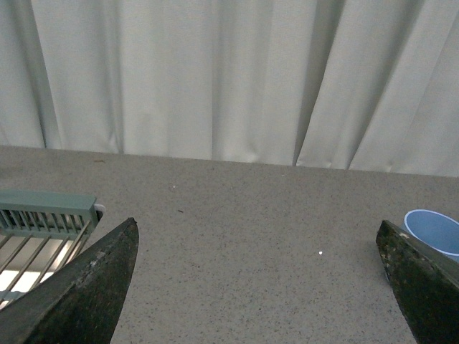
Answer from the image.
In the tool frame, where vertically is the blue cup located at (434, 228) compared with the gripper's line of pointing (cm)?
That's 19.6 centimetres down, gripper frame.
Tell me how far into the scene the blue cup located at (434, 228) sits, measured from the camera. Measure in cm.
The depth is 39.8 centimetres.
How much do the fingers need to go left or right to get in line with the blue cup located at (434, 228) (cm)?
Something like 27.9 centimetres to the right.
